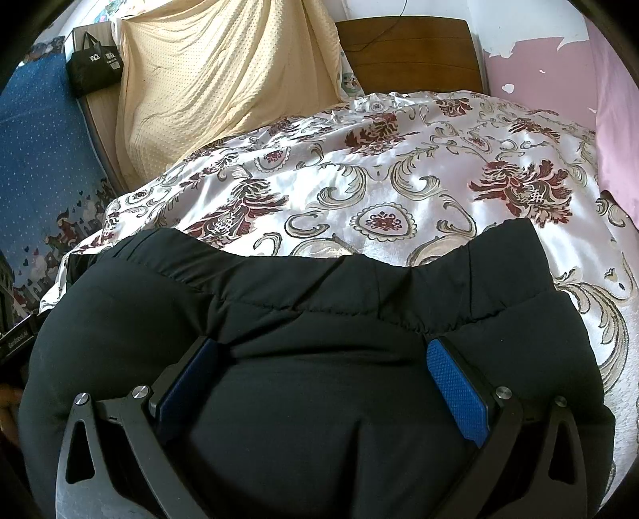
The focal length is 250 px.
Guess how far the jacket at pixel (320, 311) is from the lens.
131 mm.

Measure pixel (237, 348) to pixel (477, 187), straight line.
300 mm.

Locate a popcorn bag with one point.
I can't see the popcorn bag here.

